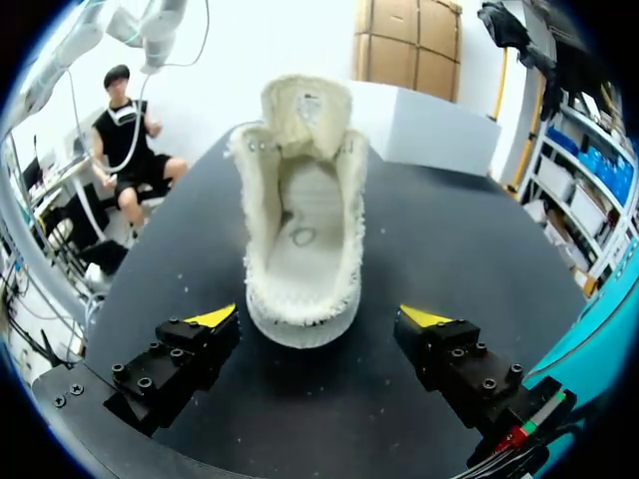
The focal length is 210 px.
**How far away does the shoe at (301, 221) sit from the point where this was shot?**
approximately 7.7 inches

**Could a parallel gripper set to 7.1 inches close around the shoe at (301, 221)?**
yes

